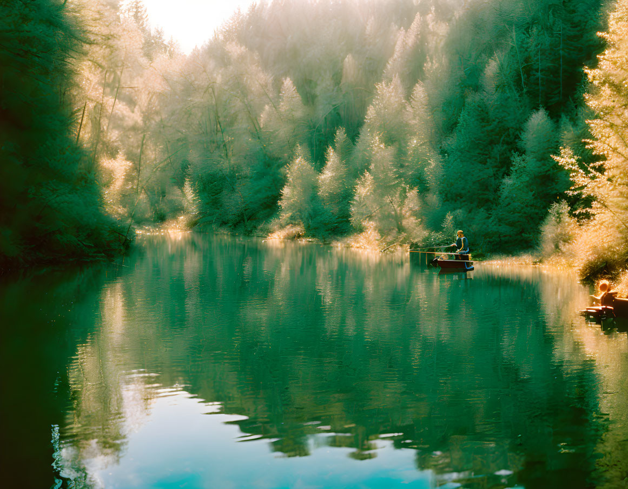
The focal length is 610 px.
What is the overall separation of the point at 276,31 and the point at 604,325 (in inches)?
2517

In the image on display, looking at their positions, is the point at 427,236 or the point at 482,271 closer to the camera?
the point at 482,271

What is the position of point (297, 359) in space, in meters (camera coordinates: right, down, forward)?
(-0.34, 2.33, 12.33)

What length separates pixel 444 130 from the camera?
45.3 meters

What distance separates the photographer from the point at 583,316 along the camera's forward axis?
17469 millimetres

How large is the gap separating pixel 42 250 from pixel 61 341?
1652cm

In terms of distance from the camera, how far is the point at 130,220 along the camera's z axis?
1597 inches

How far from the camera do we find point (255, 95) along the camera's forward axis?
6294 cm

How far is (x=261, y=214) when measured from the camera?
6222cm

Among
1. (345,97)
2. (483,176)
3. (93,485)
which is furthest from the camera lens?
(345,97)

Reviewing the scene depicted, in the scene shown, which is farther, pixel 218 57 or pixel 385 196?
pixel 218 57

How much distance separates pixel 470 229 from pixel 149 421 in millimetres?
33687

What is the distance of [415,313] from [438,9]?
4850 centimetres

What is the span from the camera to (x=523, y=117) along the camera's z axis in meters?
40.1

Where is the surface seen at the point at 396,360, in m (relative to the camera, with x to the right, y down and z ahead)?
(1.68, 2.36, 12.34)

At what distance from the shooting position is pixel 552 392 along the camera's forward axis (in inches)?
398

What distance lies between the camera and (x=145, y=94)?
47.1 m

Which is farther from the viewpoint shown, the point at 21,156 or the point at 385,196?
the point at 385,196

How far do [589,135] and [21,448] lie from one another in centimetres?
3335

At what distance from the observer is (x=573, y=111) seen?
37562mm

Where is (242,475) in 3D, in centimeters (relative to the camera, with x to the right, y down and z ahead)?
(-83, 267, 701)

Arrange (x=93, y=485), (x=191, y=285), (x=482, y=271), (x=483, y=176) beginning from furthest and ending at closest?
1. (x=483, y=176)
2. (x=482, y=271)
3. (x=191, y=285)
4. (x=93, y=485)

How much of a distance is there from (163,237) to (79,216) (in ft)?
97.3
